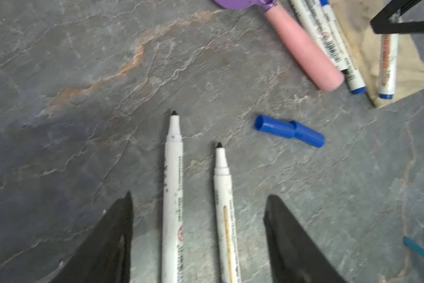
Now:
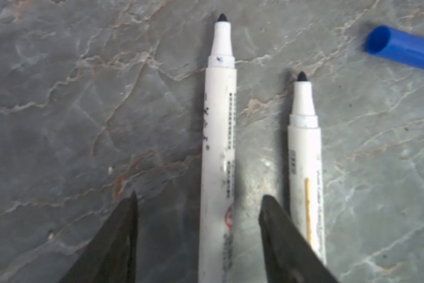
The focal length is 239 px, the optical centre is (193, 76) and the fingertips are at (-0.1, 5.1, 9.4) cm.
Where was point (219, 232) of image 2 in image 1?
[174, 244]
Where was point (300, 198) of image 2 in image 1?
[221, 219]
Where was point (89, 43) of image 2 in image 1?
[95, 129]
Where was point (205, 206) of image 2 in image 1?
[166, 228]
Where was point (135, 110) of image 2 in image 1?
[121, 171]
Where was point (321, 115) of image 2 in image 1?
[232, 168]
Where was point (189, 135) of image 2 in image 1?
[155, 185]
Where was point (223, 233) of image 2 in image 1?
[177, 244]
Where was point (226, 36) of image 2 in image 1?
[177, 123]
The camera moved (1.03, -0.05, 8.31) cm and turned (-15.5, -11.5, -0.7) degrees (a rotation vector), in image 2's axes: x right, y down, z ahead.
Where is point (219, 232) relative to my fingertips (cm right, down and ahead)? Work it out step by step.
In image 1: (174, 244)
Lens distortion: small, but non-square pixels can throw off triangulation
Depth by eye ≈ 9.6 cm
Right of the camera ≈ 1.0 cm
Down from the camera ≈ 5.9 cm
From the fingertips = (right, down, depth) − fingertips = (1.0, 5.9, 9.6) − (-0.1, 5.1, 9.4) = (1.1, 0.8, 0.2) cm
Is that point where the fingertips would close? yes
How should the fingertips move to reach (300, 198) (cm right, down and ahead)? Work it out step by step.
In image 1: (221, 219)
Lens distortion: small, but non-square pixels can throw off triangulation
Depth by eye ≈ 10.3 cm
Right of the camera ≈ 4.6 cm
Down from the camera ≈ 4.9 cm
From the fingertips = (right, down, depth) − fingertips = (4.6, 4.9, 10.3) − (-0.1, 5.1, 9.4) = (4.7, -0.2, 0.9) cm
Is that point where the fingertips would close? maybe
